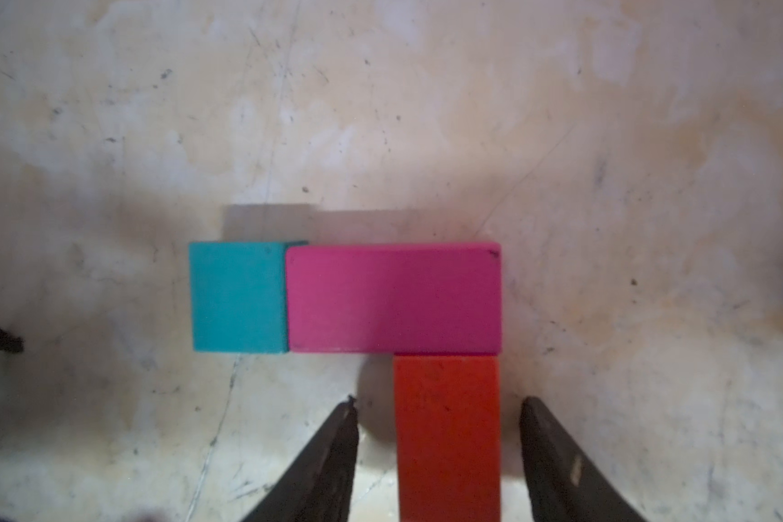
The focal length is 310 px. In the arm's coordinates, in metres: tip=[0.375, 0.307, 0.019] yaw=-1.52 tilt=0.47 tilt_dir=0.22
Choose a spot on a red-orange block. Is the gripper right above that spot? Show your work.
Red-orange block: at (446, 432)
Going straight down, the gripper lands at: (435, 427)
Error right in the picture ≈ 0.004 m
Error up in the picture ≈ 0.005 m
Picture right, in the arm's axes = (cos(yaw), sin(yaw)) = (cos(-1.52), sin(-1.52)) = (0.051, -0.999)
Picture up, in the arm's axes = (-sin(yaw), cos(yaw)) = (0.999, 0.051)
Move = error right × picture right + error up × picture up = 0.004 × (0.051, -0.999) + 0.005 × (0.999, 0.051) = (0.005, -0.004) m
New position = tip + move = (0.375, 0.307) + (0.005, -0.004) = (0.380, 0.303) m
Distance to move = √(0.005² + (-0.004)²) = 0.006 m
Lined up (within 0.02 m)? 0.006 < 0.02, so yes
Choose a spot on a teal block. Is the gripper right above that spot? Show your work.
Teal block: at (238, 296)
Going straight down, the gripper lands at: (435, 427)
Error right in the picture ≈ -0.055 m
Error up in the picture ≈ 0.039 m
Picture right, in the arm's axes = (cos(yaw), sin(yaw)) = (cos(-1.52), sin(-1.52)) = (0.051, -0.999)
Picture up, in the arm's axes = (-sin(yaw), cos(yaw)) = (0.999, 0.051)
Move = error right × picture right + error up × picture up = -0.055 × (0.051, -0.999) + 0.039 × (0.999, 0.051) = (0.036, 0.057) m
New position = tip + move = (0.375, 0.307) + (0.036, 0.057) = (0.411, 0.364) m
Distance to move = √(0.036² + 0.057²) = 0.067 m
Lined up (within 0.02 m)? 0.067 ≥ 0.02, so no
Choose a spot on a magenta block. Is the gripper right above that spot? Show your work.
Magenta block: at (394, 298)
Going straight down, the gripper lands at: (435, 427)
Error right in the picture ≈ -0.010 m
Error up in the picture ≈ 0.040 m
Picture right, in the arm's axes = (cos(yaw), sin(yaw)) = (cos(-1.52), sin(-1.52)) = (0.051, -0.999)
Picture up, in the arm's axes = (-sin(yaw), cos(yaw)) = (0.999, 0.051)
Move = error right × picture right + error up × picture up = -0.010 × (0.051, -0.999) + 0.040 × (0.999, 0.051) = (0.039, 0.012) m
New position = tip + move = (0.375, 0.307) + (0.039, 0.012) = (0.414, 0.319) m
Distance to move = √(0.039² + 0.012²) = 0.041 m
Lined up (within 0.02 m)? 0.041 ≥ 0.02, so no
